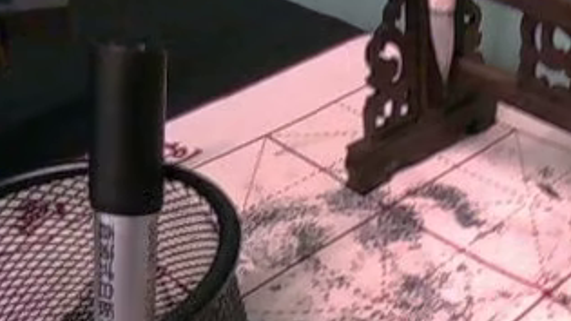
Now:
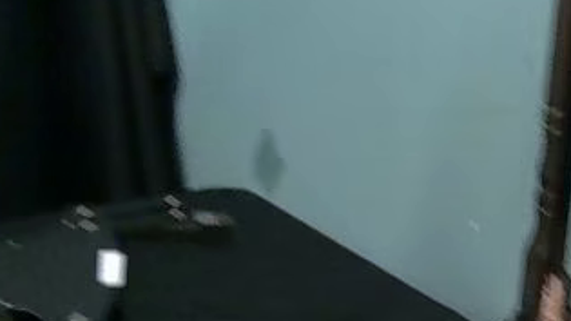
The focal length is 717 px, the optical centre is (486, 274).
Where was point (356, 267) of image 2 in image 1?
out of view
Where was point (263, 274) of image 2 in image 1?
[113, 1]
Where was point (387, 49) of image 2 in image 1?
out of view
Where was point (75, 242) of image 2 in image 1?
out of view
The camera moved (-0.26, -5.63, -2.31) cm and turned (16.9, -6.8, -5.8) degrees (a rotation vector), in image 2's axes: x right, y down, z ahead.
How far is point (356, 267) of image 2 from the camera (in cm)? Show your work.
In image 1: out of view, so can't triangulate
Estimated depth ≈ 58.4 cm
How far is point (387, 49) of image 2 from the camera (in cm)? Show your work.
In image 1: out of view, so can't triangulate
Estimated depth ≈ 56.4 cm
